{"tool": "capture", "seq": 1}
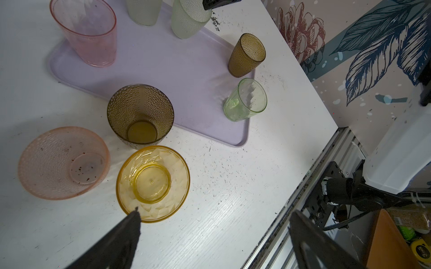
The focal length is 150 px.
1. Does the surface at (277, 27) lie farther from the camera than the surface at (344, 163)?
yes
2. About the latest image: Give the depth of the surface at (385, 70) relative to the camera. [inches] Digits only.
18.1
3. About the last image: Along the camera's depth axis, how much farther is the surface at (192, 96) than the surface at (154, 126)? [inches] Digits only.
2.3
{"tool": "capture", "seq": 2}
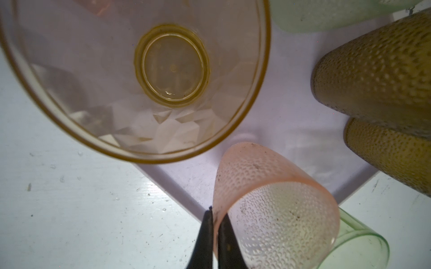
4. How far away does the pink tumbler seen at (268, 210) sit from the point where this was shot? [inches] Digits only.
5.0
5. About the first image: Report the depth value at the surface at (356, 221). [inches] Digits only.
17.8
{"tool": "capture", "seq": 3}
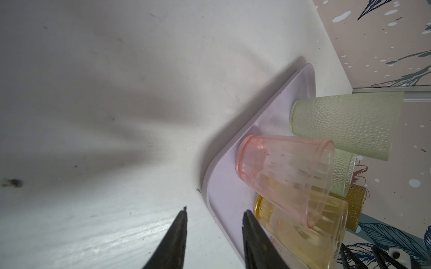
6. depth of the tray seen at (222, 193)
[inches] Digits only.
6.6
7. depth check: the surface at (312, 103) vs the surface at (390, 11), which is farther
surface at (390, 11)
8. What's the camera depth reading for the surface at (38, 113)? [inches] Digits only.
2.9
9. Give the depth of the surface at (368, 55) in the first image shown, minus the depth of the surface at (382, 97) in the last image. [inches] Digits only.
11.8
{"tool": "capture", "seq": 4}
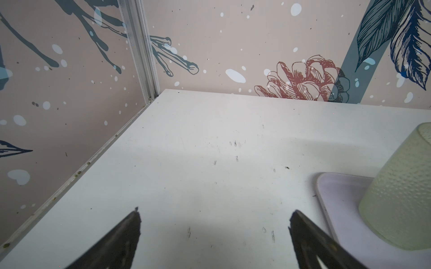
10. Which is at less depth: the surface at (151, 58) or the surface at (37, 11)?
surface at (37, 11)
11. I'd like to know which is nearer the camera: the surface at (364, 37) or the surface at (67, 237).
surface at (67, 237)
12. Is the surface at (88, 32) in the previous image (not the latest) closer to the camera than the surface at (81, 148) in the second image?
yes
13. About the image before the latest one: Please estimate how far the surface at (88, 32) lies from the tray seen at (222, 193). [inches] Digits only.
6.4
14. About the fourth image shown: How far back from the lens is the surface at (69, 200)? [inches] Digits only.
8.1
